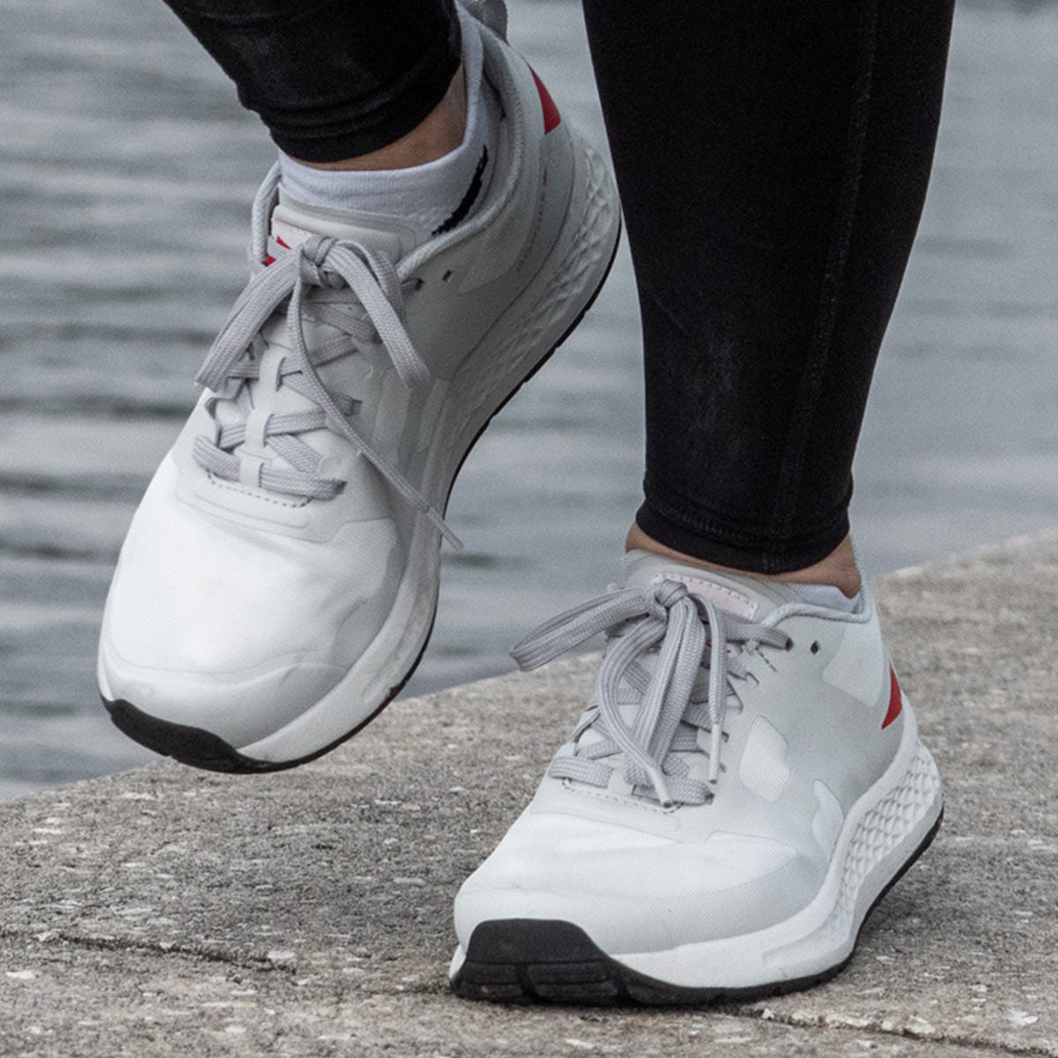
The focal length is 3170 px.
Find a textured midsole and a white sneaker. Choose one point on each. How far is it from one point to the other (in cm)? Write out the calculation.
Textured midsole: pixel (445, 460), depth ≈ 106.4 cm
White sneaker: pixel (704, 802), depth ≈ 98.3 cm
Difference across the image ≈ 13.6 cm
Depth difference = 106.4 - 98.3 = 8.1 cm
Straight-line distance = √(difference across the image² + depth difference²) = √(13.6² + 8.1²) = 15.8 cm
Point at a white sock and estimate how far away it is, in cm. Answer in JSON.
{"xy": [417, 183], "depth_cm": 99.9}
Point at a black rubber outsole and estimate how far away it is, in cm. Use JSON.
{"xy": [222, 750], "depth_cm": 98.0}
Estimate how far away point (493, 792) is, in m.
1.182
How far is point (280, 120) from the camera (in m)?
0.987
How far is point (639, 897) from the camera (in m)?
0.950
